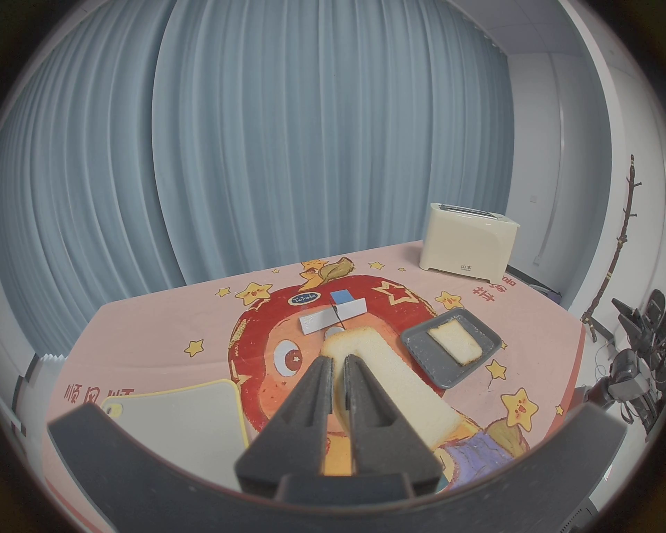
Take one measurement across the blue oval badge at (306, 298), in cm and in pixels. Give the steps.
Actual span ≈ 6.7 cm
Endpoints: (288, 302), (320, 295)
Apparent span = √((320 - 288)² + (302 - 295)²) = 33 px
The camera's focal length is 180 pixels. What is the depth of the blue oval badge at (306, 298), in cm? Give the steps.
Distance from the camera = focal length · actual span / apparent span = 180 · 6.7 / 33 = 36.5 cm
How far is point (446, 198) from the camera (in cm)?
125.5
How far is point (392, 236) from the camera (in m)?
1.242
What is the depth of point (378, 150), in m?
0.932
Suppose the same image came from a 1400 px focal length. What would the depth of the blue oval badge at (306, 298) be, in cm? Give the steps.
Distance from the camera = focal length · actual span / apparent span = 1400 · 6.7 / 33 = 284.2 cm
